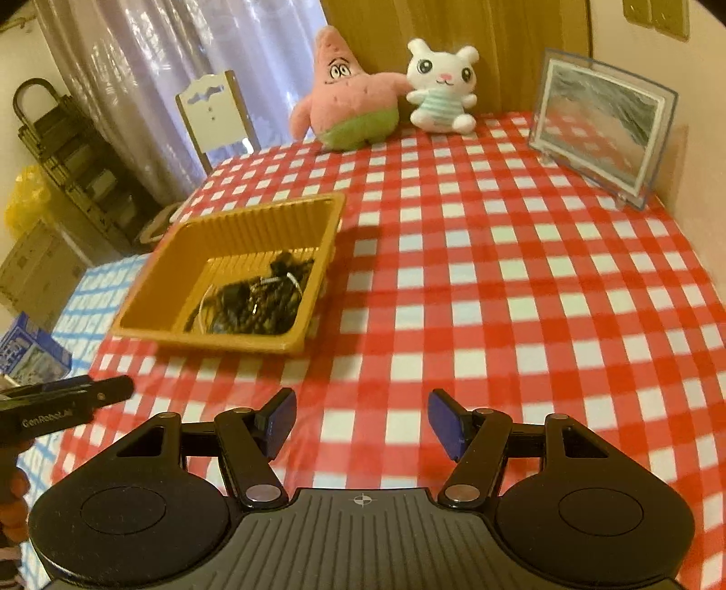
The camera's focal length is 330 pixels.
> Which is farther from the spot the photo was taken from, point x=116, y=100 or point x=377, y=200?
Point x=116, y=100.
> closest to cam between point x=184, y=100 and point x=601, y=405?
Point x=601, y=405.
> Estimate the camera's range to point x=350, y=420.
Roughly 0.276 m.
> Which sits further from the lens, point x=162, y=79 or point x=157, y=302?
Point x=162, y=79.
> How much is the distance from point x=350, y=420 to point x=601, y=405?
Roughly 0.213 m.
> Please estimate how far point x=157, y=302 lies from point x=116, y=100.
Roughly 1.919 m.
